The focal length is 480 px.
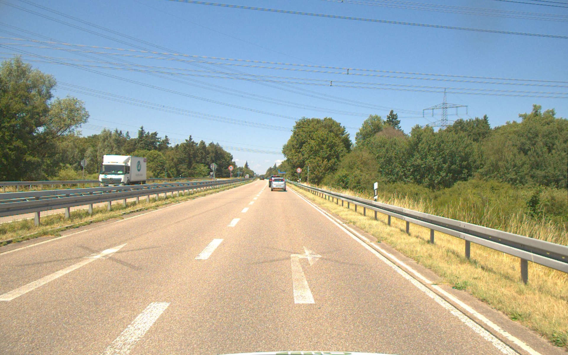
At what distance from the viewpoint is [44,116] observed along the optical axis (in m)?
59.2

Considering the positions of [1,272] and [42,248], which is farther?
[42,248]

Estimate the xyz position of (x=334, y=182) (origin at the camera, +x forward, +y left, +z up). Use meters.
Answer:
(46.73, -4.45, -0.78)

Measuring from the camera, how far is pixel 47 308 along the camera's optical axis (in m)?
5.58

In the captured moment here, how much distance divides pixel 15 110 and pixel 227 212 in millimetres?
41123

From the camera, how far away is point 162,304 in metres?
5.75

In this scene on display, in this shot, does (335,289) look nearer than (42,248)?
Yes

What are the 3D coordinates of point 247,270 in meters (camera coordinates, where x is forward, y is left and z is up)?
(7.95, 0.68, -1.53)

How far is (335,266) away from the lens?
847 centimetres

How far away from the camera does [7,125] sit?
50.0 meters

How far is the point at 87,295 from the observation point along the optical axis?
6187 mm

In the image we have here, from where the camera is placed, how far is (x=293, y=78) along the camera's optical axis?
47.0 metres

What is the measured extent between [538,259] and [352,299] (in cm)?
258

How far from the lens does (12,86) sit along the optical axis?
182 ft

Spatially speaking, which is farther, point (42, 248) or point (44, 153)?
point (44, 153)

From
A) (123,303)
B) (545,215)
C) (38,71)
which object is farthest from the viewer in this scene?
(38,71)

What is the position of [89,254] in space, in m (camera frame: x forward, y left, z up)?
(9.43, 3.94, -1.51)

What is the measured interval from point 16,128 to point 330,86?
115 feet

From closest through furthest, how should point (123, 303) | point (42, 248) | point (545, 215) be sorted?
point (123, 303) → point (42, 248) → point (545, 215)

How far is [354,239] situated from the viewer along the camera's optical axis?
12.2 metres

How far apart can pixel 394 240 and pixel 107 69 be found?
39.2 m

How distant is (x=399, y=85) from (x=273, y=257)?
4284cm

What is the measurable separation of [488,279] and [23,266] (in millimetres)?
7410
